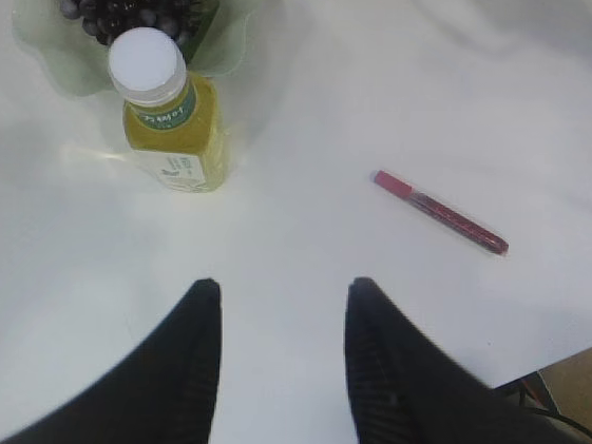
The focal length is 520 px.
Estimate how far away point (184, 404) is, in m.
0.080
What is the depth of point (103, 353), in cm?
44.0
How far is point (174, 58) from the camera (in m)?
0.284
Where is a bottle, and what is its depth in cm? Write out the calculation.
Pixel: (174, 134)
Endpoints: (123, 122), (216, 98)
Span in pixels = √((216 - 123)² + (122 - 98)²) = 96 px
True span ≈ 6.4 cm
Distance = focal length · true span / span in pixels = 520 · 6.4 / 96 = 34.7 cm
